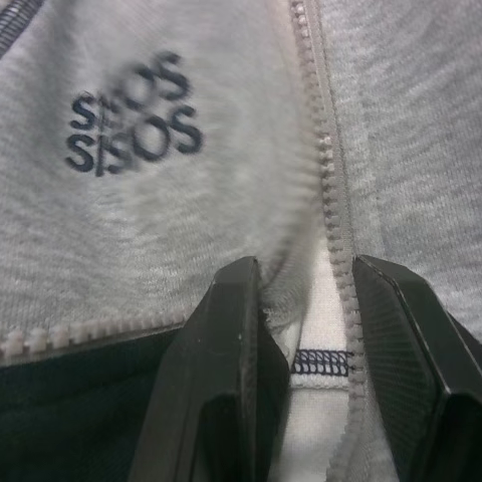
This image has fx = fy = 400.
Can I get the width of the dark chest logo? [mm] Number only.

31

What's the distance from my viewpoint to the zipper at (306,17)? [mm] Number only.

108

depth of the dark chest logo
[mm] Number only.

103

